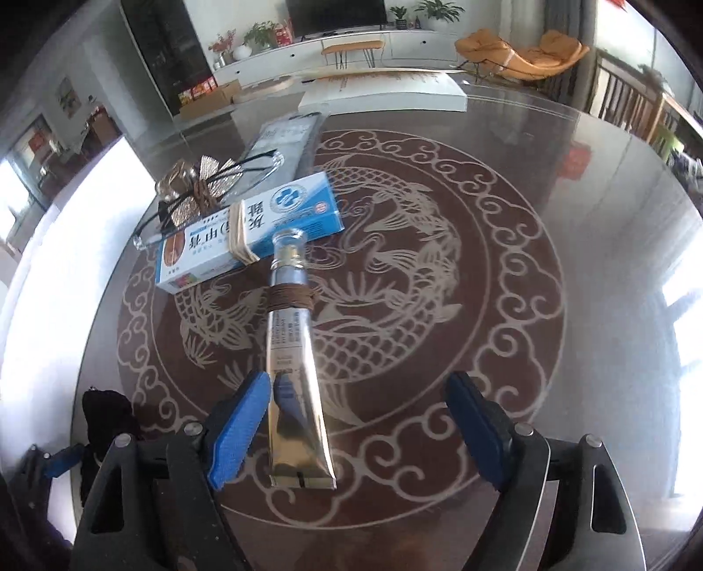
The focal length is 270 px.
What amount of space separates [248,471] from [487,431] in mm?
120

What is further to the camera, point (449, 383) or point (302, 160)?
point (302, 160)

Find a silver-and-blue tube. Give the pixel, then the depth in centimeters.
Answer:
[292,365], 12.7 centimeters

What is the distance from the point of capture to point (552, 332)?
0.127 meters

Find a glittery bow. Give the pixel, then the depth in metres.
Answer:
(211, 198), 0.180 metres

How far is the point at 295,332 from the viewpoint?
5.27 inches

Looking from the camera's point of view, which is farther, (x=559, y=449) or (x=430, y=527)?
(x=430, y=527)

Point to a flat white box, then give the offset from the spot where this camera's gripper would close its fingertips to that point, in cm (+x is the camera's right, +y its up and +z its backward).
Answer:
[382,92], offset (3.2, 28.3, -11.8)

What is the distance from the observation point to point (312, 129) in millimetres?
239

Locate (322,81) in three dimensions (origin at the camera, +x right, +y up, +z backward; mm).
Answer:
(-48, 324, -297)

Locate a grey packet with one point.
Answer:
(286, 136)

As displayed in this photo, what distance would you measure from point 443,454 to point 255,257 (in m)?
0.161

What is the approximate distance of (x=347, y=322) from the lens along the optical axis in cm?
14.9

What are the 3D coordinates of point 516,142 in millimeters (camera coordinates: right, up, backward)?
(172, 172, -214)

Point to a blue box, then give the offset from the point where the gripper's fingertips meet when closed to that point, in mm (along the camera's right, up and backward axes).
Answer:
(251, 241), offset (-66, 75, -30)

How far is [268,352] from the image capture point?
0.431 ft

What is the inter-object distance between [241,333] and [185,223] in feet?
0.355

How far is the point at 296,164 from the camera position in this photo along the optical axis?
8.30 inches

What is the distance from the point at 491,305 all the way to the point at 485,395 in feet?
0.169

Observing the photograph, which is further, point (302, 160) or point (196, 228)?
point (302, 160)

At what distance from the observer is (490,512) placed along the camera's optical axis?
9.1cm

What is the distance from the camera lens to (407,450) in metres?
0.114
